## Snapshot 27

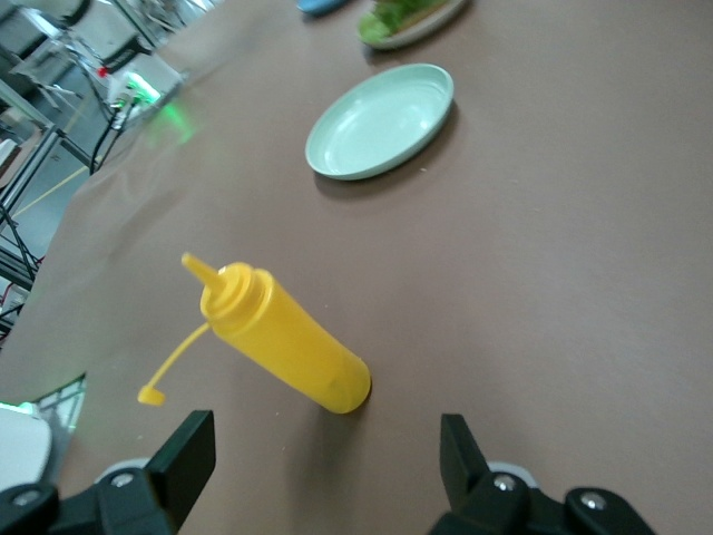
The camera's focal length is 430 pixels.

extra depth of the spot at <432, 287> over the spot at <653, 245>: 71 mm
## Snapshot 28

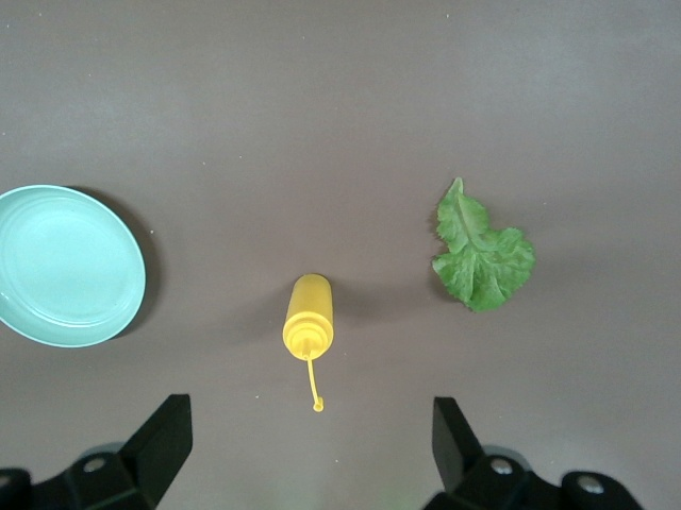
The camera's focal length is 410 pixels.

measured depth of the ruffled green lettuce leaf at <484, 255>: 509 mm
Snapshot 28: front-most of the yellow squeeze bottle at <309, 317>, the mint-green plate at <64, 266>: the yellow squeeze bottle
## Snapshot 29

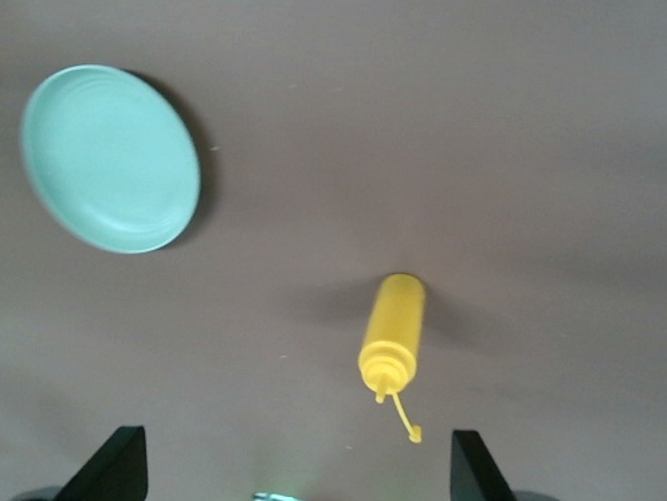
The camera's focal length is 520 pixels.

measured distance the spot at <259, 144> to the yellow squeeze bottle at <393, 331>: 232 mm
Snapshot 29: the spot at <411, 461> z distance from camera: 651 mm
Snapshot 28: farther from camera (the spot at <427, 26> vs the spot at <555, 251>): the spot at <555, 251>
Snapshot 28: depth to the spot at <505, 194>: 500 mm
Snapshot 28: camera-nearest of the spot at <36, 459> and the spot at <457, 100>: the spot at <457, 100>
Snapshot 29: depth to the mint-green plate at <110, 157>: 558 mm
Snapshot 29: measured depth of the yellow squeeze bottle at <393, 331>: 432 mm
